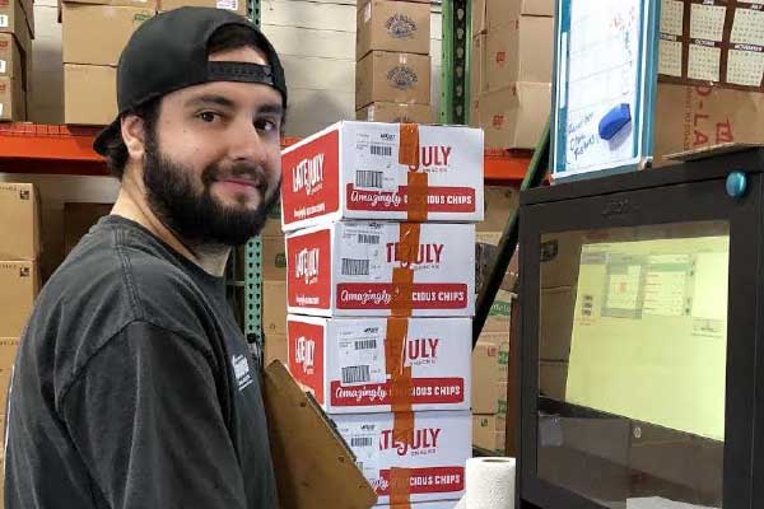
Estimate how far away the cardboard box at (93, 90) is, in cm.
295.3
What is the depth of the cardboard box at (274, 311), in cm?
326.8
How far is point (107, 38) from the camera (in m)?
2.94
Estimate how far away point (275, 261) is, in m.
3.32
